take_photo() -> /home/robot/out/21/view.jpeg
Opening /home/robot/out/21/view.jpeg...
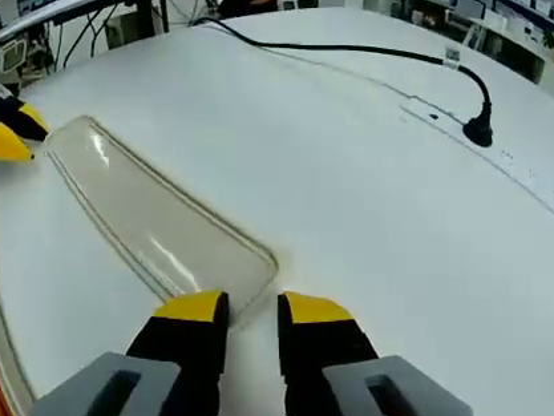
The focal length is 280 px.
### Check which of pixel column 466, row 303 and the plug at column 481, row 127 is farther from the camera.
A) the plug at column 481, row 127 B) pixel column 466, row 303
A)

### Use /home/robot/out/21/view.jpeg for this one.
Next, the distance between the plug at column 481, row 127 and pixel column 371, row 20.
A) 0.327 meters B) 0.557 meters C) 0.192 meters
B)

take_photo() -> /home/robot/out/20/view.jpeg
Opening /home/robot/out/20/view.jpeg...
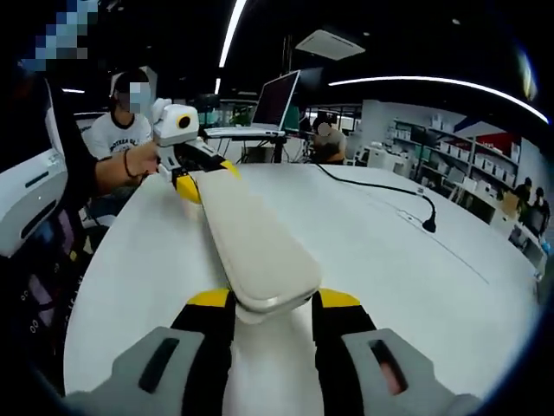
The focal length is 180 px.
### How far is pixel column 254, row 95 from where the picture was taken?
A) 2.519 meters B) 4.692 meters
B)

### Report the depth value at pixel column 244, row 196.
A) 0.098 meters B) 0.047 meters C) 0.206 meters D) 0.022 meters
C)

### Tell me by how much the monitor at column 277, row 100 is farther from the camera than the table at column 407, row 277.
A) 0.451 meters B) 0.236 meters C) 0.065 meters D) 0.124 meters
A)

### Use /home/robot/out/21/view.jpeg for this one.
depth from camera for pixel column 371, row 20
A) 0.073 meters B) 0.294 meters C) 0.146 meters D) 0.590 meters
D)

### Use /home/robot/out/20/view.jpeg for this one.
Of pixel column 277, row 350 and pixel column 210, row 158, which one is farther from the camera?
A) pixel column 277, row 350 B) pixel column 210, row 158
B)

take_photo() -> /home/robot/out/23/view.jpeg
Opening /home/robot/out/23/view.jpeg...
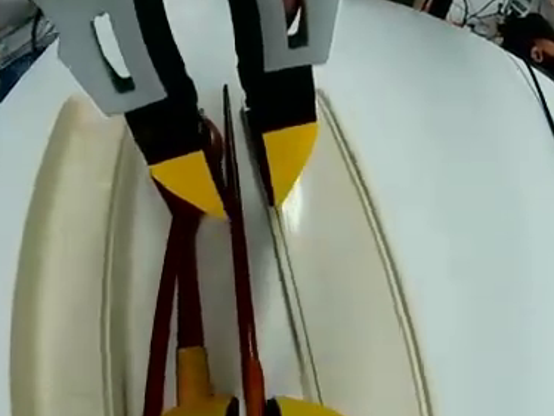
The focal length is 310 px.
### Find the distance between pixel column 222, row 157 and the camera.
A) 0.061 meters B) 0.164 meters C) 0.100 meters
B)

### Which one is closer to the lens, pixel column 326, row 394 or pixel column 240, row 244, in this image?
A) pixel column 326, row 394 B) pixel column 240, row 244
A)

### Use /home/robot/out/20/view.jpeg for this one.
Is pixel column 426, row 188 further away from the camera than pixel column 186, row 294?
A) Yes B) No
A)

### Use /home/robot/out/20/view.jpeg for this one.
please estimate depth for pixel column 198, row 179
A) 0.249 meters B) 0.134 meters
A)

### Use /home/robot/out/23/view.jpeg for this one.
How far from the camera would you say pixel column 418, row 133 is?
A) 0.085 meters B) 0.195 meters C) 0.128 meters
B)

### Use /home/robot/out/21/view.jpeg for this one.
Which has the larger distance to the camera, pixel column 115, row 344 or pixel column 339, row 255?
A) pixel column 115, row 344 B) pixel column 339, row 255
B)

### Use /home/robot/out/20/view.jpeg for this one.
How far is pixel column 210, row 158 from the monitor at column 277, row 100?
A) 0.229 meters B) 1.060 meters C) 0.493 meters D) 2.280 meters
C)

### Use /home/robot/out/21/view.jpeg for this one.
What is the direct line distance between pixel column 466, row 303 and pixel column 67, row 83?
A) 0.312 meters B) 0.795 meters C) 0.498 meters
C)

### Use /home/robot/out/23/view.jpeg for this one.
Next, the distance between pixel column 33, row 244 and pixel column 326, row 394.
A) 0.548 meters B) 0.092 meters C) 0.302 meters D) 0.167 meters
D)

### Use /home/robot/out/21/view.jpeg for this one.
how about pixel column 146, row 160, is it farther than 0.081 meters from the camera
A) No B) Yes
B)

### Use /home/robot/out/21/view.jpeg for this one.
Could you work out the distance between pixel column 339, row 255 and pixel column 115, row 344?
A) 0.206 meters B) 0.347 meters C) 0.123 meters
C)

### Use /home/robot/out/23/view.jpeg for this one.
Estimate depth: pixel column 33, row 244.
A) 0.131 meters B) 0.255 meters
A)

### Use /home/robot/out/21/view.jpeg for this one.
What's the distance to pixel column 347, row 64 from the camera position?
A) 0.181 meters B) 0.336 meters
B)

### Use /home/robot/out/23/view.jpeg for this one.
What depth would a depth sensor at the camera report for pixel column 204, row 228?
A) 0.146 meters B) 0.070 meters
A)

